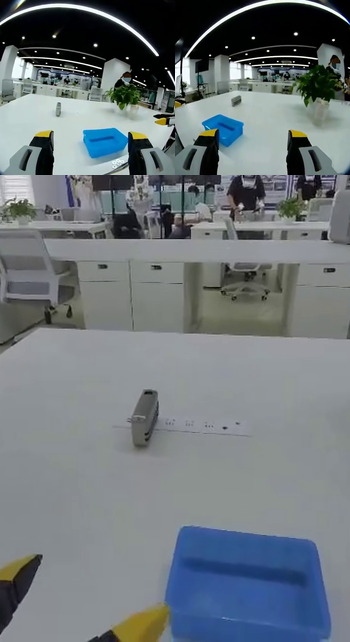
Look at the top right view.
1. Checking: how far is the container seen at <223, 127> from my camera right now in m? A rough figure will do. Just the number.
0.3
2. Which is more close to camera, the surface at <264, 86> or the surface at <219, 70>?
surface at <264, 86>
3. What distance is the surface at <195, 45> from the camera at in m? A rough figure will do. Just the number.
1.7
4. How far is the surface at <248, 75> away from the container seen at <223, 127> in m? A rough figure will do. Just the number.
5.4
